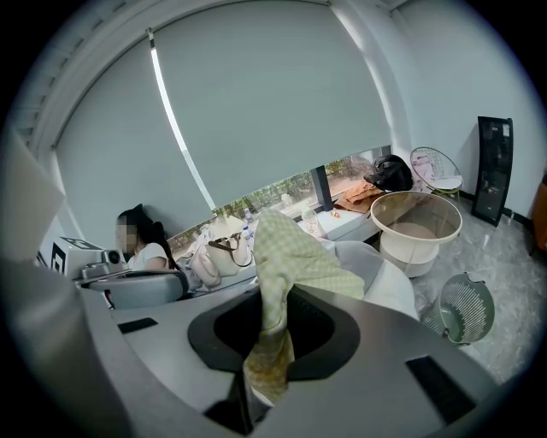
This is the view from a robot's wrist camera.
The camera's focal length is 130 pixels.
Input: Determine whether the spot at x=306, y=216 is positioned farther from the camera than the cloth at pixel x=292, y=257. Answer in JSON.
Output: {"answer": true}
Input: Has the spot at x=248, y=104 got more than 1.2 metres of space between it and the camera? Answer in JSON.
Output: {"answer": false}
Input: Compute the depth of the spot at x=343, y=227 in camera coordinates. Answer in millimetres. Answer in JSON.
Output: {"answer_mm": 874}
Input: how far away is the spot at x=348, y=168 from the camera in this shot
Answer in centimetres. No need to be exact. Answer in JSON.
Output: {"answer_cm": 124}
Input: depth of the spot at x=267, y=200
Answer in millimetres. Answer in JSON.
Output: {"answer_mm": 1342}
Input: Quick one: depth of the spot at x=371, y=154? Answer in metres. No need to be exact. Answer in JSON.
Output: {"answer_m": 1.21}
